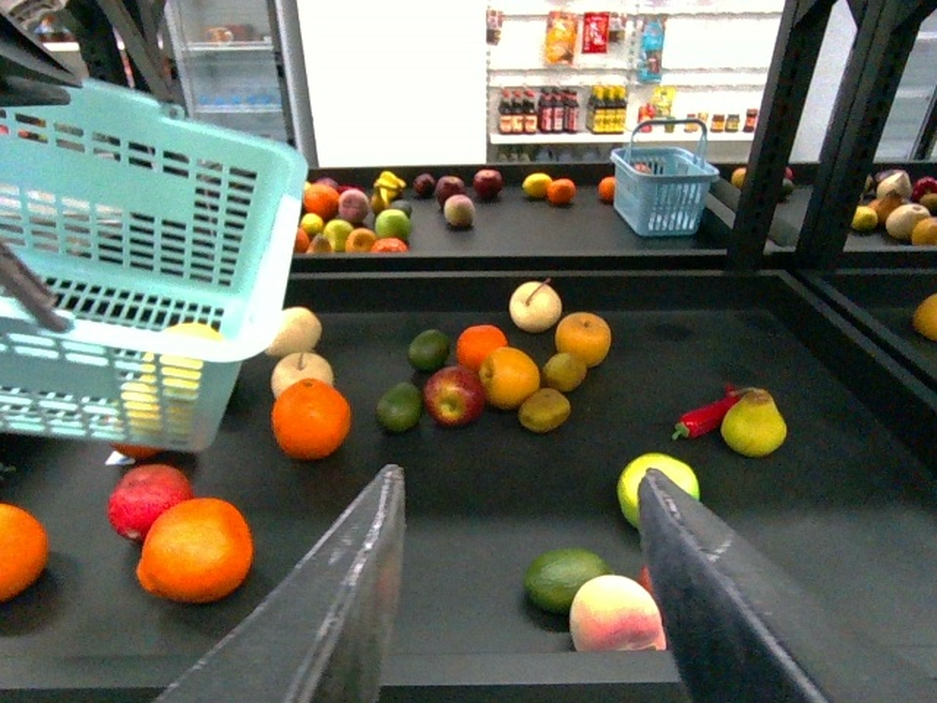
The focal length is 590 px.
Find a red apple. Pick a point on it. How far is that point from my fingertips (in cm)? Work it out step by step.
Where the fingertips would meet: at (514, 489), depth ≈ 10.0 cm
Red apple: at (454, 391), depth ≈ 75.2 cm
Forward = object depth - fingertip depth = 75.2 - 10.0 = 65.2 cm
Right of the fingertips ≈ -2.6 cm
Down from the fingertips ≈ 2.0 cm
Distance = sqrt(forward^2 + right^2 + down^2) = sqrt(65.2^2 + (-2.6)^2 + 2.0^2) = 65.3 cm
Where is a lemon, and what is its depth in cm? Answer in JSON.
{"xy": [538, 182], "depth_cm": 172.3}
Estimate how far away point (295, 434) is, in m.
0.687
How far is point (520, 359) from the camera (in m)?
0.796
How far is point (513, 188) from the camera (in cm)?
182.4
